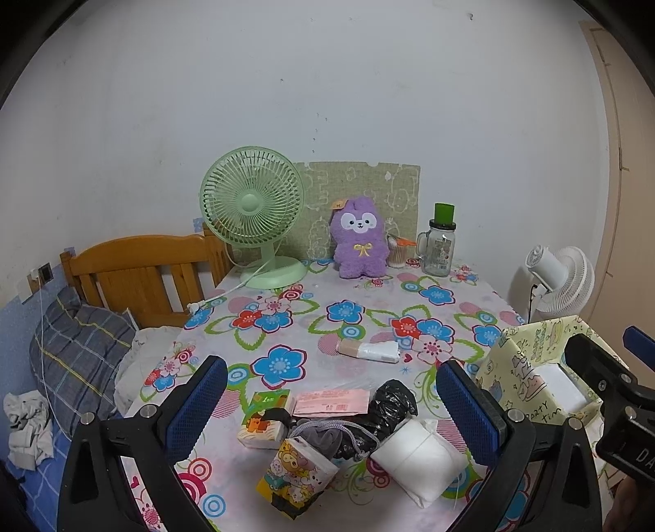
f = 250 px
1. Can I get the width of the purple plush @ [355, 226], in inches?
I'd put it at 5.0 inches.
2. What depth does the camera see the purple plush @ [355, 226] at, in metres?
The purple plush @ [355, 226] sits about 0.619 metres away.
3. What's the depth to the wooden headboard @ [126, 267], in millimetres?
709 millimetres or so.
